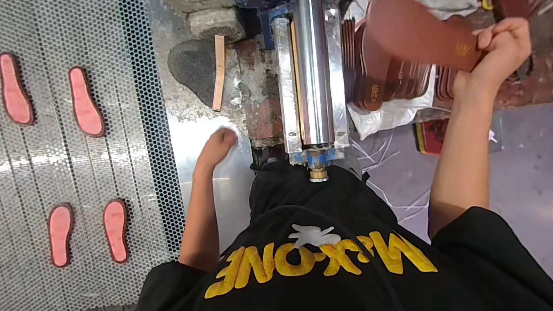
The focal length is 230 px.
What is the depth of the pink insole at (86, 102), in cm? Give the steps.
Opposite edges: (70, 69), (96, 137)
Physical size: about 23.7 cm
Apparent size = sqrt((96 - 70)^2 + (137 - 69)^2) = 73 px
Distance from the camera = focal length * physical size / apparent size = 230 * 23.7 / 73 = 74.7 cm
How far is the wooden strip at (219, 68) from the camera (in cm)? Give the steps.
Opposite edges: (220, 35), (218, 111)
Physical size: about 22.5 cm
Apparent size = sqrt((220 - 218)^2 + (111 - 35)^2) = 76 px
Distance from the camera = focal length * physical size / apparent size = 230 * 22.5 / 76 = 68.1 cm
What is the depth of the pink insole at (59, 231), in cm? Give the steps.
Opposite edges: (60, 203), (60, 267)
Physical size: about 21.9 cm
Apparent size = 267 - 203 = 64 px
Distance from the camera = focal length * physical size / apparent size = 230 * 21.9 / 64 = 78.7 cm
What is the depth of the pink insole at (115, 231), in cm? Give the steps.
Opposite edges: (115, 199), (117, 262)
Physical size: about 21.8 cm
Apparent size = sqrt((117 - 115)^2 + (262 - 199)^2) = 63 px
Distance from the camera = focal length * physical size / apparent size = 230 * 21.8 / 63 = 79.6 cm
